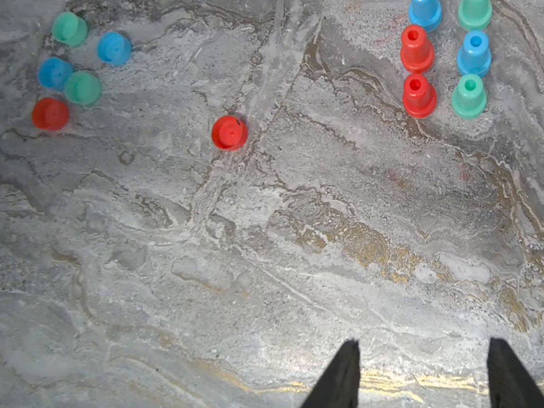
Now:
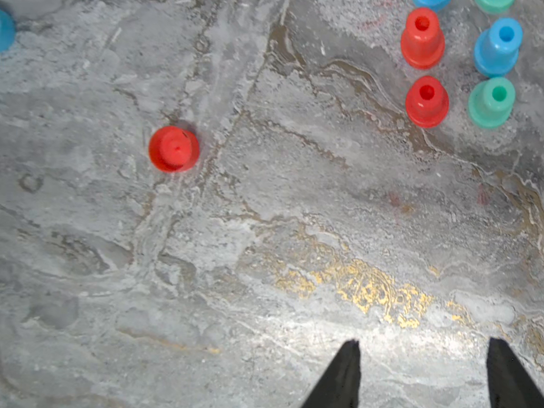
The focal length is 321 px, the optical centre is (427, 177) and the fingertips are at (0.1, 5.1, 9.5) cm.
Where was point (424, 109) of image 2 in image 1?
[414, 98]
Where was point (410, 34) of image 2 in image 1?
[405, 44]
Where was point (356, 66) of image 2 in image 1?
[367, 72]
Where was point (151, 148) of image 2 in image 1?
[212, 132]
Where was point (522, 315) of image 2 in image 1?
[497, 276]
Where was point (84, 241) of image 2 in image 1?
[157, 202]
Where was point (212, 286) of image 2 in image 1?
[246, 241]
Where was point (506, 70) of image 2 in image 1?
[480, 72]
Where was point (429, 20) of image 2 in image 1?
[418, 33]
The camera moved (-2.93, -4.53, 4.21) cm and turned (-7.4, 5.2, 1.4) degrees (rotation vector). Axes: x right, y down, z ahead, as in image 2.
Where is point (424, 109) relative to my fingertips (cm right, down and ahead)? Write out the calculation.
Match in image 1: (414, 98)
Lens distortion: small
With the camera's turn undone = (414, 98) rotated by (7.4, -5.2, -1.4) degrees = (381, 52)
Parallax in y = 52 − 109 = -57 px
Pixels from centre = 52 − 177 = -125 px
Depth = (focal length × move down − pixels from centre × move ahead) / parallax = (321 × (-4.53) − (-125) × 4.21) / (-57) = (-1454.13 − (-526.25)) / (-57) = -927.88 / (-57) = 16.3 cm
Right of the camera ≈ -0.1 cm
Down from the camera ≈ -3.2 cm
Offset = (right, down, depth) − fingertips = (-0.1, -3.2, 16.3) − (0.1, 5.1, 9.5) = (-0.2, -8.3, 6.8) cm
If I closed now, would that point be between the fingertips? no
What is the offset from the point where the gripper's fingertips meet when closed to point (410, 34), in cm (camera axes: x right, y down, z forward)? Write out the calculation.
Match in image 1: (405, 44)
Lens distortion: small, but non-square pixels can throw off triangulation
Estimated depth ≈ 16.5 cm
Right of the camera ≈ -0.9 cm
Down from the camera ≈ -6.9 cm
Offset = (right, down, depth) − fingertips = (-0.9, -6.9, 16.5) − (0.1, 5.1, 9.5) = (-1.0, -12.0, 7.0) cm
If I closed now, would that point be between the fingertips? no
